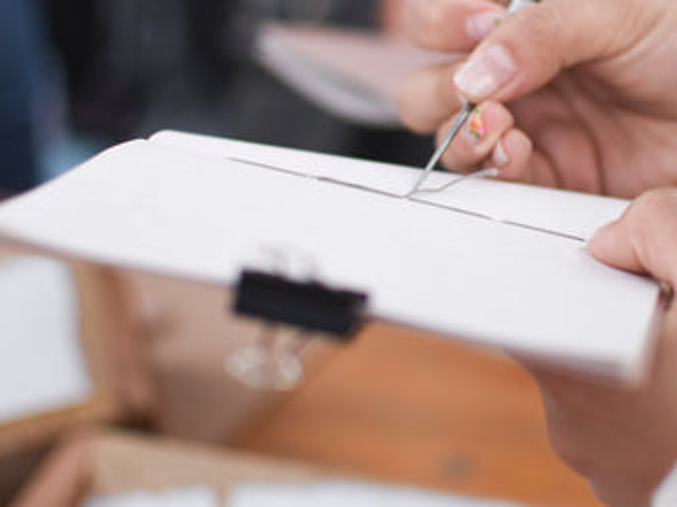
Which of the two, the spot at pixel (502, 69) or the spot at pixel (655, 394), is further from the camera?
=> The spot at pixel (502, 69).
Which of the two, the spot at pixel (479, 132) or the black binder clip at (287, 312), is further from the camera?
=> The spot at pixel (479, 132).
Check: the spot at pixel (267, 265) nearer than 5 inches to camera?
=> No.
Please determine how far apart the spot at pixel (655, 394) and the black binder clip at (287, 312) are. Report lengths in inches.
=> Approximately 4.1 inches.
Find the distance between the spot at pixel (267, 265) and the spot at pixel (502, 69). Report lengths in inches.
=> Approximately 4.3 inches.
